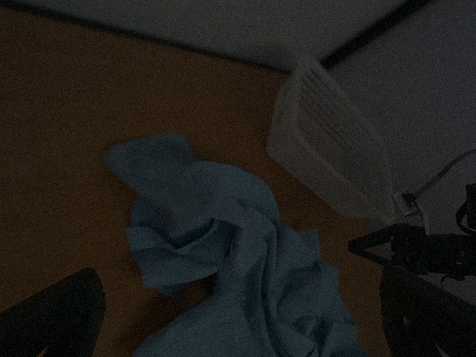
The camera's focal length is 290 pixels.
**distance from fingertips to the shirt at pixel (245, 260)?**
Around 25.2 centimeters.

